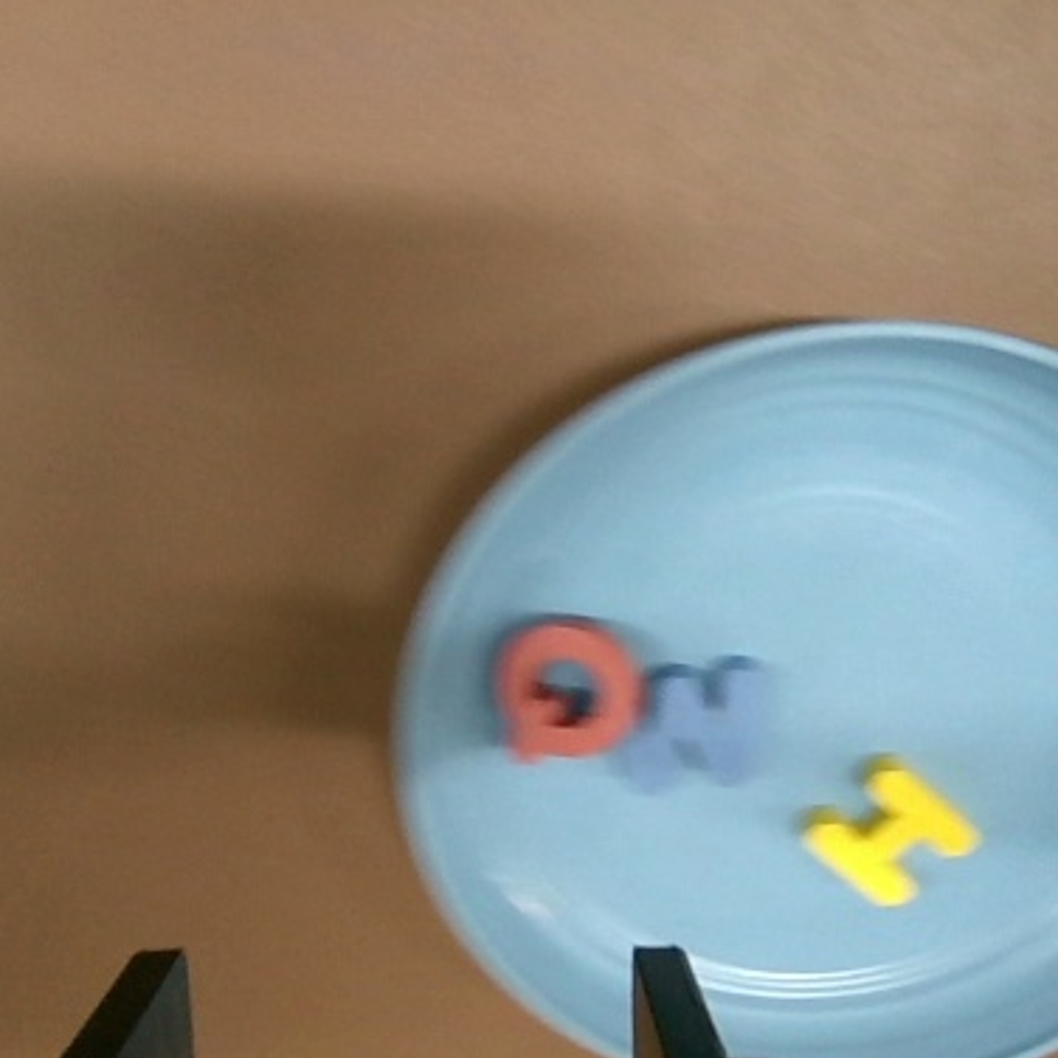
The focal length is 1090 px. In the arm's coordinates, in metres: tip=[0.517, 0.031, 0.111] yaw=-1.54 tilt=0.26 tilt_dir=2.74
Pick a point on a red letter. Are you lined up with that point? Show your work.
Red letter: at (541, 724)
Going straight down, the gripper lands at: (478, 695)
Offset right in the picture ≈ 0.015 m
Offset up in the picture ≈ -0.006 m
Picture right, in the arm's axes = (cos(yaw), sin(yaw)) = (cos(-1.54), sin(-1.54)) = (0.031, -1.000)
Picture up, in the arm's axes = (-sin(yaw), cos(yaw)) = (1.000, 0.031)
Move = offset right × picture right + offset up × picture up = 0.015 × (0.031, -1.000) + (-0.006) × (1.000, 0.031) = (-0.006, -0.015) m
Target = tip + move = (0.517, 0.031) + (-0.006, -0.015) = (0.511, 0.016) m
Distance to move = √((-0.006)² + (-0.015)²) = 0.016 m
Lined up (within 0.02 m)? 0.016 < 0.02, so yes
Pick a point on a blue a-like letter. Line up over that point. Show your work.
Blue a-like letter: at (704, 718)
Going straight down, the gripper lands at: (478, 695)
Offset right in the picture ≈ 0.053 m
Offset up in the picture ≈ -0.005 m
Picture right, in the arm's axes = (cos(yaw), sin(yaw)) = (cos(-1.54), sin(-1.54)) = (0.031, -1.000)
Picture up, in the arm's axes = (-sin(yaw), cos(yaw)) = (1.000, 0.031)
Move = offset right × picture right + offset up × picture up = 0.053 × (0.031, -1.000) + (-0.005) × (1.000, 0.031) = (-0.003, -0.053) m
Target = tip + move = (0.517, 0.031) + (-0.003, -0.053) = (0.514, -0.022) m
Distance to move = √((-0.003)² + (-0.053)²) = 0.053 m
Lined up before moving (within 0.02 m)? 0.053 ≥ 0.02, so no
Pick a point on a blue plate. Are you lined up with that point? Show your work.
Blue plate: at (991, 572)
Going straight down, the gripper lands at: (478, 695)
Offset right in the picture ≈ 0.117 m
Offset up in the picture ≈ 0.030 m
Picture right, in the arm's axes = (cos(yaw), sin(yaw)) = (cos(-1.54), sin(-1.54)) = (0.031, -1.000)
Picture up, in the arm's axes = (-sin(yaw), cos(yaw)) = (1.000, 0.031)
Move = offset right × picture right + offset up × picture up = 0.117 × (0.031, -1.000) + 0.030 × (1.000, 0.031) = (0.034, -0.116) m
Target = tip + move = (0.517, 0.031) + (0.034, -0.116) = (0.551, -0.085) m
Distance to move = √(0.034² + (-0.116)²) = 0.121 m
Lined up (within 0.02 m)? 0.121 ≥ 0.02, so no
